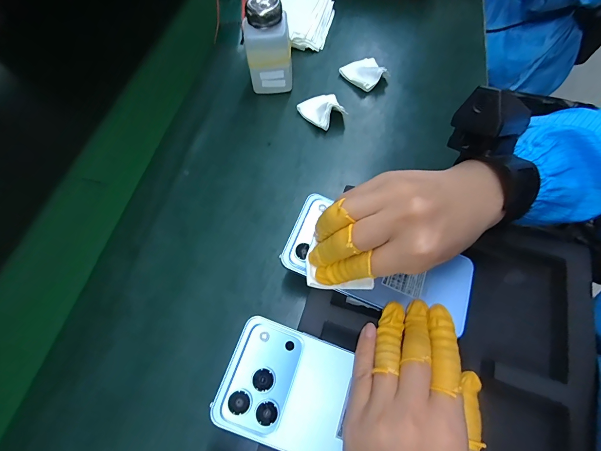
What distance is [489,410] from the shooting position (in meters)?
0.248

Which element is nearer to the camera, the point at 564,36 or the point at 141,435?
the point at 141,435

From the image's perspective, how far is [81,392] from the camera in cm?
26.5

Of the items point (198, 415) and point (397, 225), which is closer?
point (397, 225)

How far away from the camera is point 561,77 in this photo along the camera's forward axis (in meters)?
0.698

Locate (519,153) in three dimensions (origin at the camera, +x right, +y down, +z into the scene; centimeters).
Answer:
(16.9, -5.6, 24.2)

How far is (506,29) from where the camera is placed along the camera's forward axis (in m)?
0.634

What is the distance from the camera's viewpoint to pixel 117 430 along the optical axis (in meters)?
0.252

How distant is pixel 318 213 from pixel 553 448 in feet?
0.801

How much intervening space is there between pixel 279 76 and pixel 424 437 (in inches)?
15.28

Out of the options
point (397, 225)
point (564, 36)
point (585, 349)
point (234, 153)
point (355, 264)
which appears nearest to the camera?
point (397, 225)

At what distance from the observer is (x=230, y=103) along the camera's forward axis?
0.405 m

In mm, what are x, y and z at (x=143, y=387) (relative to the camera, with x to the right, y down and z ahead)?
(-133, 138, 266)

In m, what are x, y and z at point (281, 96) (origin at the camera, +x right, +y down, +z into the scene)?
(-0.026, -0.171, 0.416)

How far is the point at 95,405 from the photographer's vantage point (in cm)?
26.1

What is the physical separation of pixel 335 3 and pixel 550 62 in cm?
51.7

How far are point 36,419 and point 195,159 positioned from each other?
10.94 inches

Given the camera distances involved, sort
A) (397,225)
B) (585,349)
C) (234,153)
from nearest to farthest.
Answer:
(397,225)
(585,349)
(234,153)

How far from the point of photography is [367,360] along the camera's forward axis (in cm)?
22.9

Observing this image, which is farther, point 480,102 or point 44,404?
point 44,404

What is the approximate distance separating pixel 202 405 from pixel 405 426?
0.534 feet

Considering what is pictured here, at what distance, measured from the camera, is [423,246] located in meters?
0.188

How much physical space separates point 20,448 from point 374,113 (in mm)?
473
